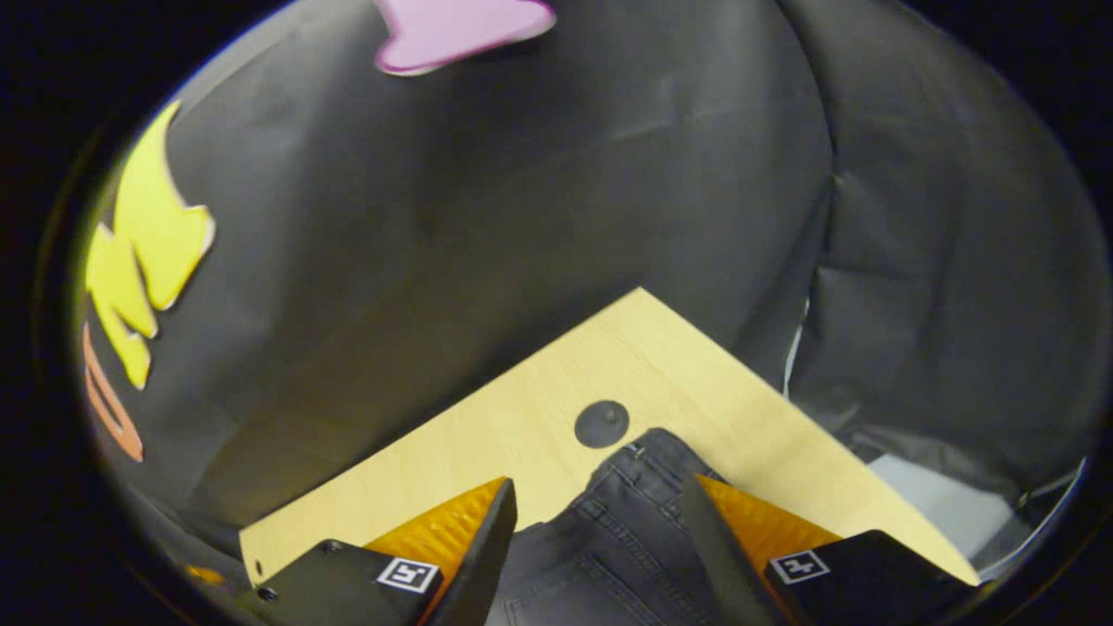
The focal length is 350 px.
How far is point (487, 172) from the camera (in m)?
0.285
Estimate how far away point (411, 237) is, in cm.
28.5
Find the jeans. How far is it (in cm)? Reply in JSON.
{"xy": [602, 583], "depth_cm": 20.7}
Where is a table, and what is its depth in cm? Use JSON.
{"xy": [504, 430], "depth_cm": 36.4}
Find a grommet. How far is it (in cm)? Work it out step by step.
Position in the image: (601, 423)
Opposite edges: (576, 437), (627, 411)
Apparent size = sqrt((627 - 576)^2 + (437 - 411)^2) = 57 px
Actual size ≈ 5.7 cm
Distance = focal length * actual size / apparent size = 350 * 5.7 / 57 = 35.0 cm
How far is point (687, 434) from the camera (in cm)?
28.7
